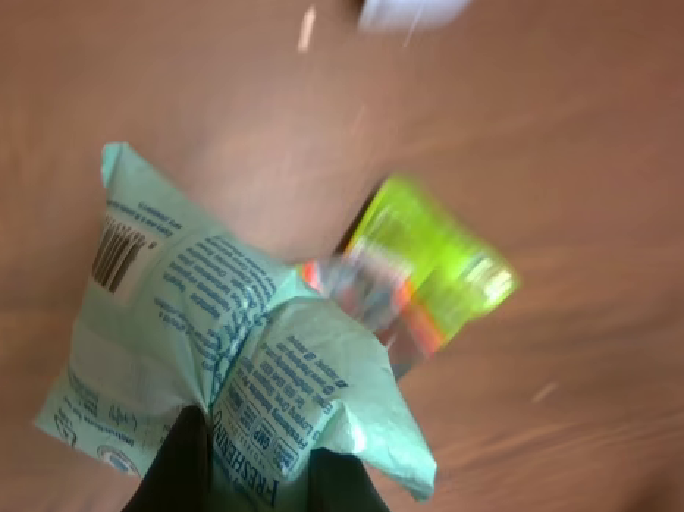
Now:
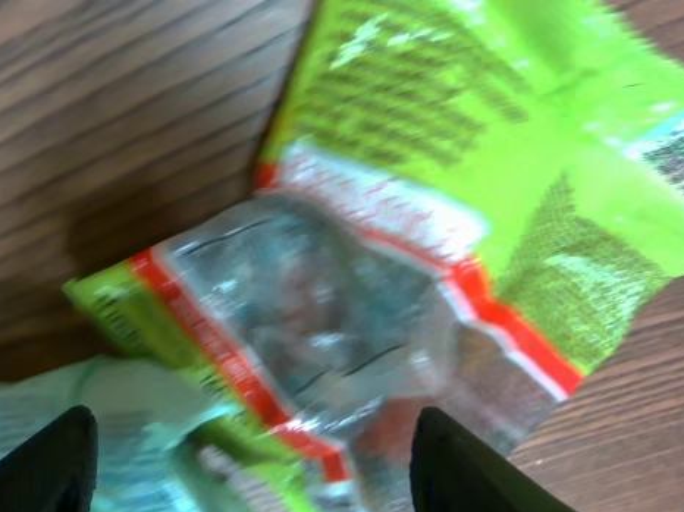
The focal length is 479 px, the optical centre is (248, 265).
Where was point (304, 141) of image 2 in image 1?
[364, 236]
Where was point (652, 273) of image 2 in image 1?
[469, 303]
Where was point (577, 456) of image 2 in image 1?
[447, 394]
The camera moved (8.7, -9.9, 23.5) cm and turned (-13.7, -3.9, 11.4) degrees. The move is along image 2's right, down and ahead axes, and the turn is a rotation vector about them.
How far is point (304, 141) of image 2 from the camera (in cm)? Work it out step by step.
In image 1: (364, 236)
Lens distortion: small
Without the rotation = (364, 236) rotated by (13.7, 3.9, -11.4) degrees = (385, 88)
Shift in x = 385 − 304 = 81 px
Pixels from centre = 385 − 248 = 137 px
Depth = (focal length × move right − pixels from centre × move ahead) ÷ shift = (479 × 8.7 − 137 × 23.5) ÷ 81 = (4167.3 − 3219.5) ÷ 81 = 947.8 ÷ 81 = 11.7 cm
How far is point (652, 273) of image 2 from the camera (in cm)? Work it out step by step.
In image 1: (469, 303)
Lens distortion: small
Without the rotation = (469, 303) rotated by (13.7, 3.9, -11.4) degrees = (507, 137)
Shift in x = 507 − 652 = -145 px
Pixels from centre = 507 − 248 = 259 px
Depth = (focal length × move right − pixels from centre × move ahead) ÷ shift = (479 × 8.7 − 259 × 23.5) ÷ (-145) = (4167.3 − 6086.5) ÷ (-145) = -1919.2 ÷ (-145) = 13.2 cm
